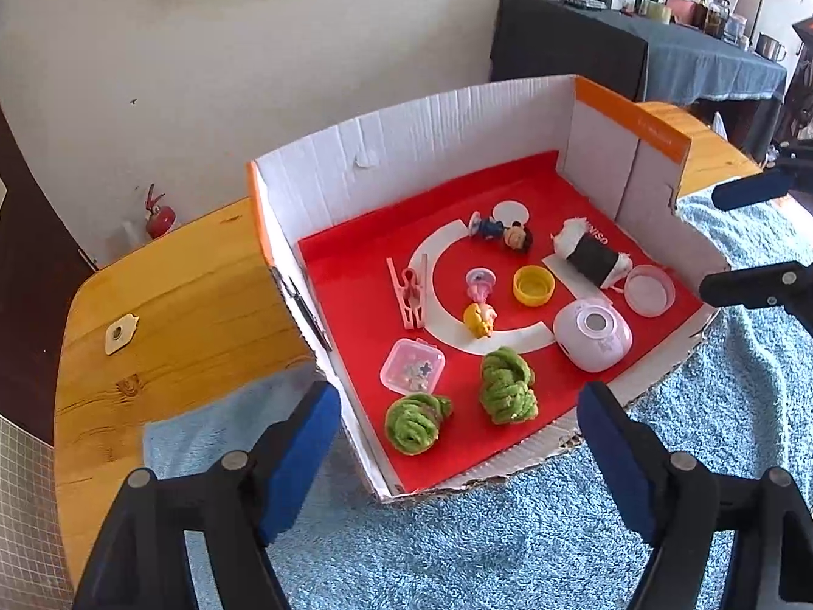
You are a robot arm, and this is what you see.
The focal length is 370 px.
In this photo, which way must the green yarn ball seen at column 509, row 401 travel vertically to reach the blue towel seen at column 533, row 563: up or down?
Down.
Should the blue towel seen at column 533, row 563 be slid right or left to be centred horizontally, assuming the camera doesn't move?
Left.
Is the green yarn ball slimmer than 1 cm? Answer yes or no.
No.
